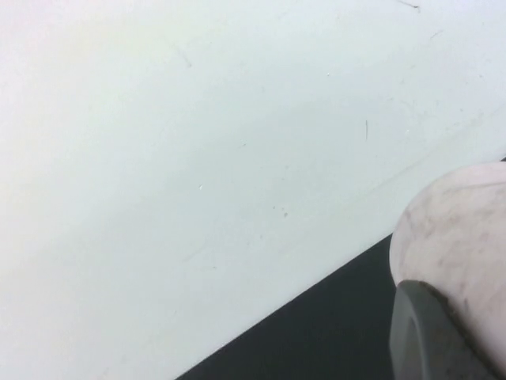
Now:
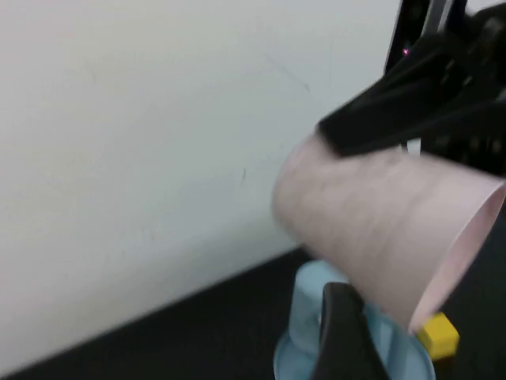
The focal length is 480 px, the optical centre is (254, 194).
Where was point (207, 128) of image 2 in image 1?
[321, 96]
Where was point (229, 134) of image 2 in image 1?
[347, 96]
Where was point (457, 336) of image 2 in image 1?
out of view
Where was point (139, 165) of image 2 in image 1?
[262, 153]
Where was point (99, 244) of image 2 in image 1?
[244, 239]
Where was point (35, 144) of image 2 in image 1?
[161, 157]
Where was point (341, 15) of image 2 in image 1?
out of view
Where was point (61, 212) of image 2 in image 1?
[201, 216]
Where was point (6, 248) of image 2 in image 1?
[163, 261]
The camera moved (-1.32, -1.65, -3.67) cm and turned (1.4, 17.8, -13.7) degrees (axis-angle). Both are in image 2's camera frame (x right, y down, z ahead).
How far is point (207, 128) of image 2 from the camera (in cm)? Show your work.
Same point in image 1: (321, 96)
Lens distortion: small
Without the rotation = (321, 96) rotated by (-1.4, -17.8, 13.7) degrees = (192, 109)
Shift in y = 109 - 128 = -19 px
Pixels from centre = 109 - 194 = -85 px
Depth = (focal length × move down - pixels from centre × move ahead) / shift = (480 × (-1.65) - (-85) × (-3.67)) / (-19) = (-792 - 311.95) / (-19) = -1103.95 / (-19) = 58.1 cm
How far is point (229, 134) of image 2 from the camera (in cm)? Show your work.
Same point in image 1: (347, 96)
Lens distortion: small
Without the rotation = (347, 96) rotated by (-1.4, -17.8, 13.7) degrees = (217, 116)
Shift in y = 116 - 134 = -18 px
Pixels from centre = 116 - 194 = -78 px
Depth = (focal length × move down - pixels from centre × move ahead) / shift = (480 × (-1.65) - (-78) × (-3.67)) / (-18) = (-792 - 286.26) / (-18) = -1078.26 / (-18) = 59.9 cm
